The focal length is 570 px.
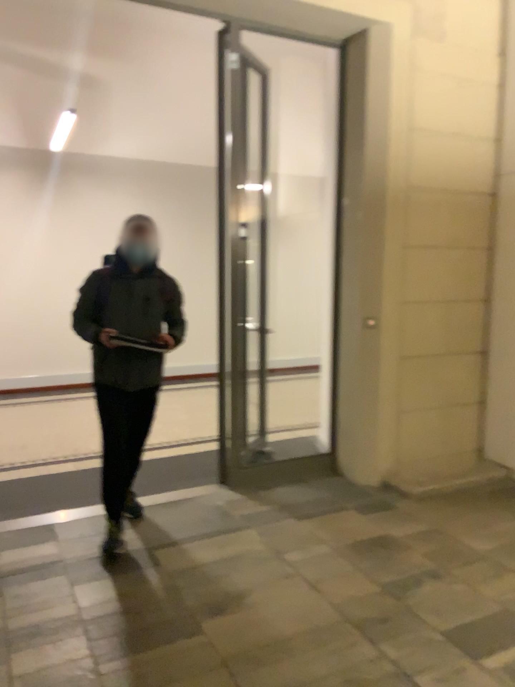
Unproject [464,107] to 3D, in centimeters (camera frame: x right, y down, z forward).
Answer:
(144, -159, 394)

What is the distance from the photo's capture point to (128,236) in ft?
10.3

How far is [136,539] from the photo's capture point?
3.17 metres

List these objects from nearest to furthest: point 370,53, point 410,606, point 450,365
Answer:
point 410,606
point 370,53
point 450,365

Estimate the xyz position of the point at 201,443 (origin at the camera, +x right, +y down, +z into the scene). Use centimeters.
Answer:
(-46, 88, 471)

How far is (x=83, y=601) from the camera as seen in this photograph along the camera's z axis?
2.59 metres

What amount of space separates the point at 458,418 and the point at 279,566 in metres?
1.99

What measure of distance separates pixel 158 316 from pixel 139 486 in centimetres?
142

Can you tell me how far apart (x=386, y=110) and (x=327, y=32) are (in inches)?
26.8

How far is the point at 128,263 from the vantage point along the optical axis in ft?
10.5

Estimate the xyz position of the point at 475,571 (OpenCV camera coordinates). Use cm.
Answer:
(111, 119, 288)

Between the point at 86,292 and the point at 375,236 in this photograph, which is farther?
the point at 375,236

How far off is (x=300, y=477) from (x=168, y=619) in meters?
1.80

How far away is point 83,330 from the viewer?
323 centimetres

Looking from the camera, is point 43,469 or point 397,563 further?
point 43,469

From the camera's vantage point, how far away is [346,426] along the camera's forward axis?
423 centimetres

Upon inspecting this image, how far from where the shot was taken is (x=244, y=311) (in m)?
3.78

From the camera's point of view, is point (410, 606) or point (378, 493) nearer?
point (410, 606)

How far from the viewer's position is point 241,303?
378 cm

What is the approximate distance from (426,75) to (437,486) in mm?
2827

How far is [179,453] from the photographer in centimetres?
460

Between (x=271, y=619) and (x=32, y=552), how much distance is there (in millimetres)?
1377

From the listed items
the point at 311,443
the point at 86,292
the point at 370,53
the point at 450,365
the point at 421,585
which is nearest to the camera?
the point at 421,585
